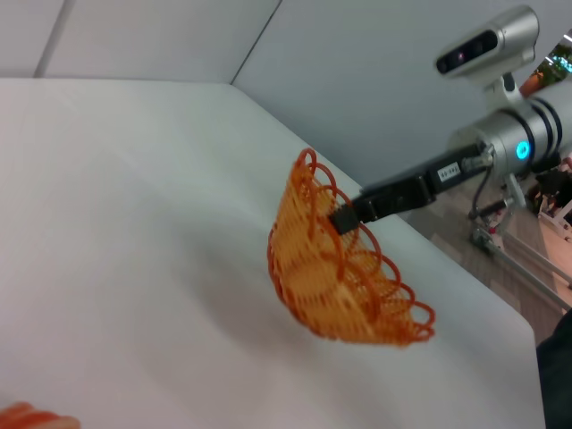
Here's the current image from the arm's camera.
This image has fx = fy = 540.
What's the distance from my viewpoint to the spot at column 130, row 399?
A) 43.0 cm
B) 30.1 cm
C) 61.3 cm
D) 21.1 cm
B) 30.1 cm
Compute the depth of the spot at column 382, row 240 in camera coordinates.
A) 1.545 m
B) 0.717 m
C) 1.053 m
B) 0.717 m
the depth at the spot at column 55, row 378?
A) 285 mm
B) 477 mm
A) 285 mm
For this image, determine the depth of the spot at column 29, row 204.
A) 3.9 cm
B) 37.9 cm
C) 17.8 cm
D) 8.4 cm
B) 37.9 cm
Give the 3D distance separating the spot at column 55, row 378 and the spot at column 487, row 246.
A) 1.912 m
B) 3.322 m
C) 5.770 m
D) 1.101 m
B) 3.322 m
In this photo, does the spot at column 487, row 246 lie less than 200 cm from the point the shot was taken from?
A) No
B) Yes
A) No
